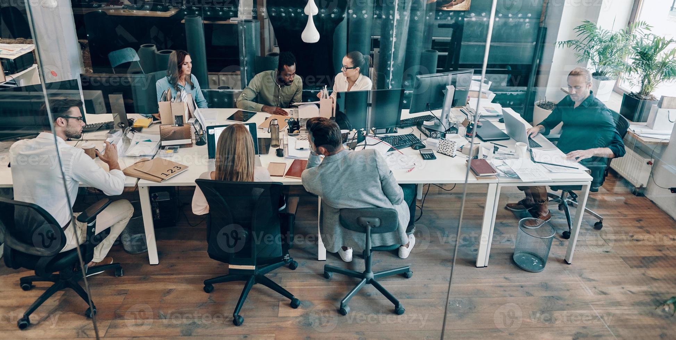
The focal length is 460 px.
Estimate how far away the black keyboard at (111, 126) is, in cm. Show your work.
Opposite edges: (83, 128), (133, 122)
Actual size ≈ 34.6 cm
Size in pixels = √((133 − 83)² + (128 − 122)²) = 50 px
Depth = focal length × actual size ÷ size in pixels = 460 × 34.6 ÷ 50 = 318.3 cm
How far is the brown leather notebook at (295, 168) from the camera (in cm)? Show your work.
Opposite edges: (285, 176), (307, 160)
Actual size ≈ 16.9 cm
Size in pixels = √((307 − 285)² + (176 − 160)²) = 27 px
Depth = focal length × actual size ÷ size in pixels = 460 × 16.9 ÷ 27 = 287.9 cm
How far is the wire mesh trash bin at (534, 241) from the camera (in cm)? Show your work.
Opposite edges: (539, 219), (524, 270)
Actual size ≈ 34.2 cm
Size in pixels = √((539 − 524)² + (270 − 219)²) = 53 px
Depth = focal length × actual size ÷ size in pixels = 460 × 34.2 ÷ 53 = 296.8 cm
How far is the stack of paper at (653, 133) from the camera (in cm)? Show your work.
Opposite edges: (629, 129), (672, 129)
Actual size ≈ 20.7 cm
Size in pixels = 672 − 629 = 43 px
Depth = focal length × actual size ÷ size in pixels = 460 × 20.7 ÷ 43 = 221.4 cm
